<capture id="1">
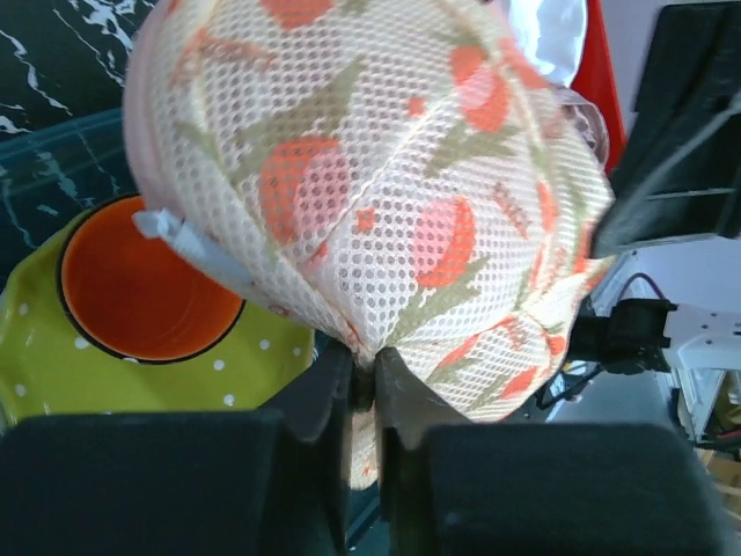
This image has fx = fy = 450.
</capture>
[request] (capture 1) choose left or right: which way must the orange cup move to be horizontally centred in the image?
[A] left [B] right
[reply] [B]
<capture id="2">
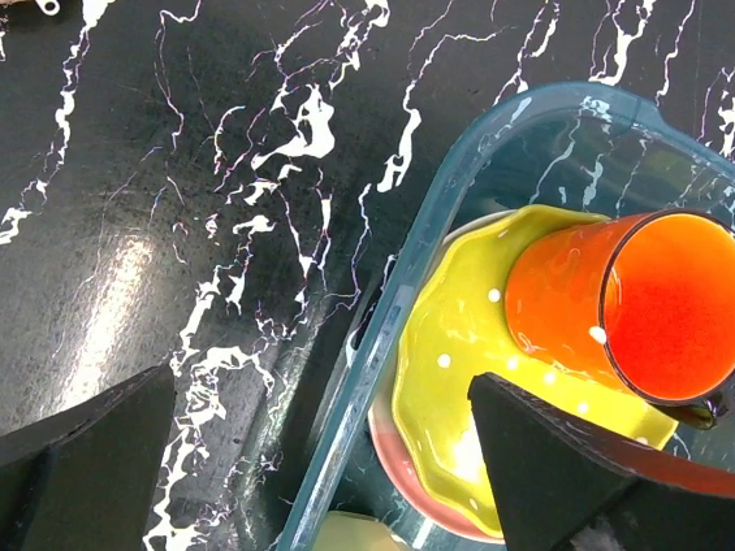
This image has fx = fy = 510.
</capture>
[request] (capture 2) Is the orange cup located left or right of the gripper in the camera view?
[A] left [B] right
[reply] [B]
